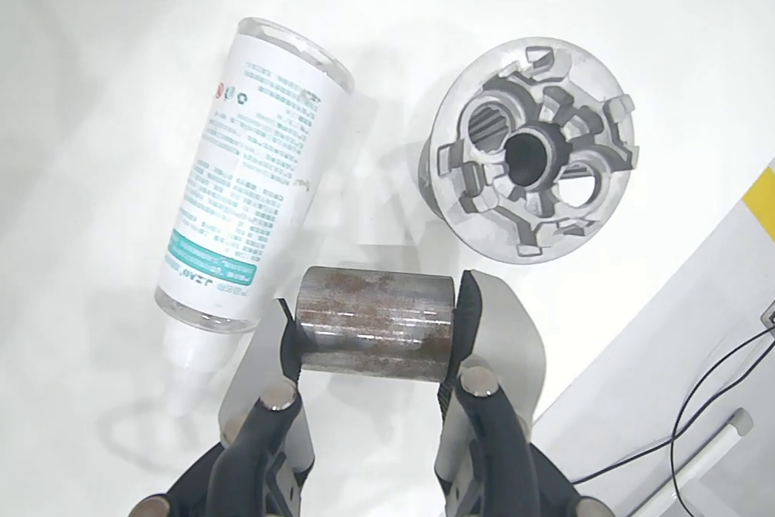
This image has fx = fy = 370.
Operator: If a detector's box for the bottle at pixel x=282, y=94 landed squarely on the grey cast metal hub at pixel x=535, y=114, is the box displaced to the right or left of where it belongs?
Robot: Right
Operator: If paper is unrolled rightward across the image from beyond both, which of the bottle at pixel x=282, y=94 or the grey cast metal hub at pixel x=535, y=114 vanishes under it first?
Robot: The bottle
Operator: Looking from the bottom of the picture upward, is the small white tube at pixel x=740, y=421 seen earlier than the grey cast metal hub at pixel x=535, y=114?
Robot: Yes
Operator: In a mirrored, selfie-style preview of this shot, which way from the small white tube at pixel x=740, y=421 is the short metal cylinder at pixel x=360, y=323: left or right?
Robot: Right
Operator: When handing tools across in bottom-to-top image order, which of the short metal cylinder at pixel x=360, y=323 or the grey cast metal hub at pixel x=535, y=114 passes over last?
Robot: The grey cast metal hub
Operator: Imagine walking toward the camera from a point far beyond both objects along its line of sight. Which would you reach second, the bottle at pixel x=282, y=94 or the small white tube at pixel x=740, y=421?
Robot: The bottle
